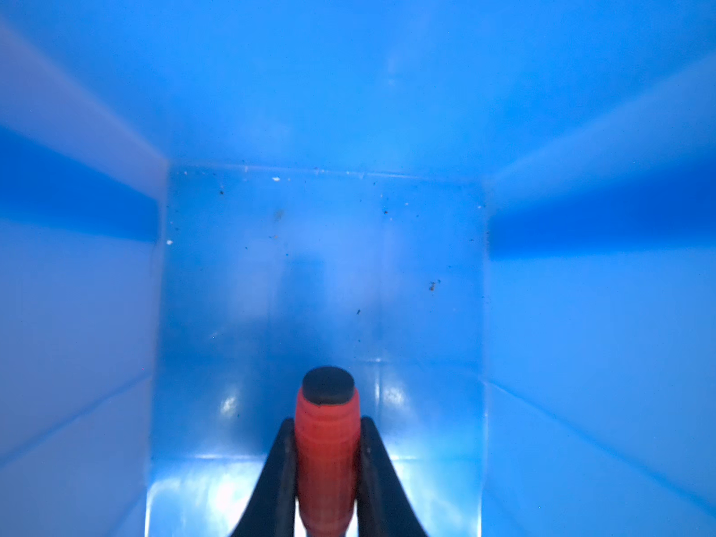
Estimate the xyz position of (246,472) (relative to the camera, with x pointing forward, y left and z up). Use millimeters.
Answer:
(111, 42, -72)

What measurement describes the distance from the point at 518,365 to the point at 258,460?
9.9 cm

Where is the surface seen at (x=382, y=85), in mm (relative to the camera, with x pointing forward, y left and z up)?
(66, -5, 38)

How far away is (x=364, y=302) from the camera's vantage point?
0.12 m

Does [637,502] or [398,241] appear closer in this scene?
[637,502]

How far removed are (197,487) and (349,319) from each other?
8.1 centimetres

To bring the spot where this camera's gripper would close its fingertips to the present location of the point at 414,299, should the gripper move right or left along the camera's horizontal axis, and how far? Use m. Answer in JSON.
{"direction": "right", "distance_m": 0.031}

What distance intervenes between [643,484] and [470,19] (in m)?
0.10

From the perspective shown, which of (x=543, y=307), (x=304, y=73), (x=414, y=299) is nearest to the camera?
(x=304, y=73)

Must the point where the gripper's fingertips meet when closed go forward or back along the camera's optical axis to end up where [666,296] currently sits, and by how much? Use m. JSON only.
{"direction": "back", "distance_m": 0.026}

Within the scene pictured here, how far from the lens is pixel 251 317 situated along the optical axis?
0.362ft

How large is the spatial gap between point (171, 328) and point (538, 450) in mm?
129

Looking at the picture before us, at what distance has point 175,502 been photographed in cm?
10.6

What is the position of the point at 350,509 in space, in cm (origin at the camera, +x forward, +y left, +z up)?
(8.2, 0.3, -6.1)

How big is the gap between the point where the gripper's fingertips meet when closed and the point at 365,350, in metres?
0.03

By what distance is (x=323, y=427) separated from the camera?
3.02 inches

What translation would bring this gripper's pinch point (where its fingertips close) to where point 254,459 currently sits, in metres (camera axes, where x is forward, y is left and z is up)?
(0.017, 0.030, -0.018)

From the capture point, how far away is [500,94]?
71 mm

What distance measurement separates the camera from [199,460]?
0.354 feet

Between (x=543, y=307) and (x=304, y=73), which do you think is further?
(x=543, y=307)

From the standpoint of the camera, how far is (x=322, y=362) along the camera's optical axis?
0.12 m

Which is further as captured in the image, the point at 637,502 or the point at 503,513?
the point at 503,513

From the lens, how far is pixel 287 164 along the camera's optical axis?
107 millimetres

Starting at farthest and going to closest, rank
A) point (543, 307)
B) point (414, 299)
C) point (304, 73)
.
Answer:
point (414, 299), point (543, 307), point (304, 73)

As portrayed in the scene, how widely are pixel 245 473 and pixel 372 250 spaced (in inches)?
3.63

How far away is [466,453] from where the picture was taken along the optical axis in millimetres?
124

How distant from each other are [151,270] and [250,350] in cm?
4.4
